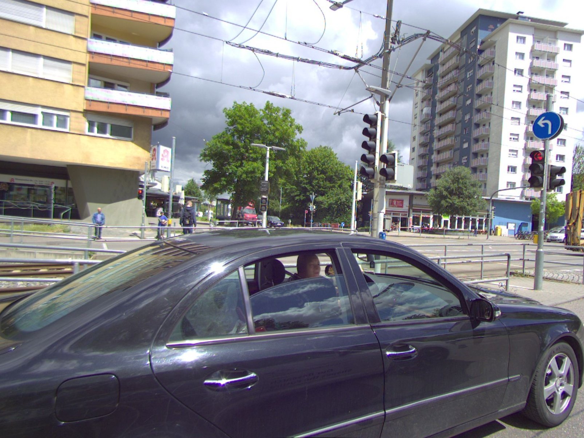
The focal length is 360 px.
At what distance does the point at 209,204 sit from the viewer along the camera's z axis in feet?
141

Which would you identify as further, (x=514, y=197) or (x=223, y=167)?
(x=514, y=197)

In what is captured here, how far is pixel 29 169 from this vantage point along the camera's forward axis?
985 inches

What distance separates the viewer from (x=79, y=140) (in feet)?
74.3

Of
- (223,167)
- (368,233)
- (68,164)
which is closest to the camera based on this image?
(368,233)

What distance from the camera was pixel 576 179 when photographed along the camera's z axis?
246 ft

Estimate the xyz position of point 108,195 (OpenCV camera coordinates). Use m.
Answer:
(-11.94, -1.44, 24.43)

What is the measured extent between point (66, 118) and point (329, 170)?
45.5m

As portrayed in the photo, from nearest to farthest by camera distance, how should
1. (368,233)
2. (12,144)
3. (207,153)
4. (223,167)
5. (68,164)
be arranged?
(368,233), (12,144), (68,164), (207,153), (223,167)

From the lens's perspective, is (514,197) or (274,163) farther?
(514,197)

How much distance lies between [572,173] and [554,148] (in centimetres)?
1898

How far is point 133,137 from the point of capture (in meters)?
23.8

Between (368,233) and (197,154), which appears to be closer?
(368,233)

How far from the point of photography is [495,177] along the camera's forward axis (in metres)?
61.5

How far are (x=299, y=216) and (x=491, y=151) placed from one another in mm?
37112

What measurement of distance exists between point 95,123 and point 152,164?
12.9 feet

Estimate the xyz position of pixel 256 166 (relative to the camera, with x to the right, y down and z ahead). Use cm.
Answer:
(-278, -403, 2916)

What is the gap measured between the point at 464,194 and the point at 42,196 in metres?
45.7

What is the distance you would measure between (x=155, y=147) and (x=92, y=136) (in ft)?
12.0

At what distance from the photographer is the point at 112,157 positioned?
2339 centimetres

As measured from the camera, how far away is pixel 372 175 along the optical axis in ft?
24.1

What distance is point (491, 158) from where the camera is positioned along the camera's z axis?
63.1 metres

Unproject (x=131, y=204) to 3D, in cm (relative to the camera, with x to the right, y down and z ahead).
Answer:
(-1050, -88, 2451)
